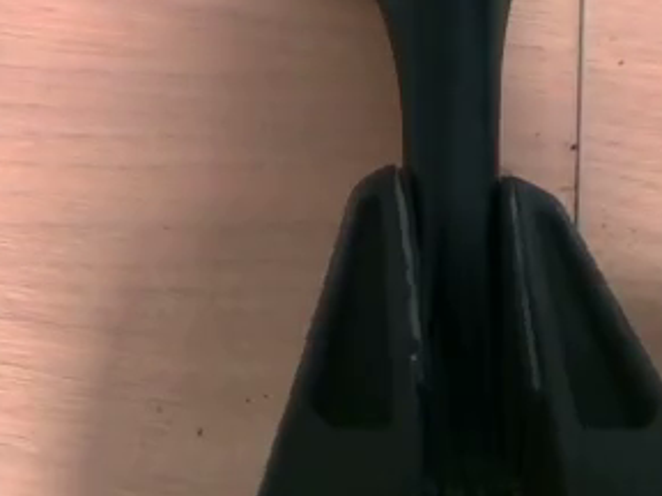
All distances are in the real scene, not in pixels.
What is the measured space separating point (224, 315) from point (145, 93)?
0.053m

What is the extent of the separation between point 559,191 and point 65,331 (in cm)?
10.2

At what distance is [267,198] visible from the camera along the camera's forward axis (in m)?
0.153

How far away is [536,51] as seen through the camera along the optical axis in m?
0.168

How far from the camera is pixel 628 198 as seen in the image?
0.154m

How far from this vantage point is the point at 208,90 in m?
0.163

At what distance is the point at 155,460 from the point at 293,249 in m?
0.046

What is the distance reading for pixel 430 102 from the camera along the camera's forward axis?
13.0cm

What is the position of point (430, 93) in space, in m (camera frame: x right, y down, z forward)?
(0.018, -0.027, 0.131)

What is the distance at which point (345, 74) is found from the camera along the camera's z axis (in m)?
0.164

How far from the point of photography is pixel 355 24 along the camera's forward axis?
0.168m

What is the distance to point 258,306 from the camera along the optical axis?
14.5 centimetres

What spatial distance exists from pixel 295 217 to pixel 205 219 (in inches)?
0.70

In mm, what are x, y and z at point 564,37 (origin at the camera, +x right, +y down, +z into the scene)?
(54, -49, 170)

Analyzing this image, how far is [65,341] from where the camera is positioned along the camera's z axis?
147 millimetres

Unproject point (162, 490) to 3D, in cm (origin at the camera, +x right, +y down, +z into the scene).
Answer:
(-3.0, 4.3, 13.8)

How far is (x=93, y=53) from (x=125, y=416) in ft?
0.259

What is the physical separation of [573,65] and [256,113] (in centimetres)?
7.3
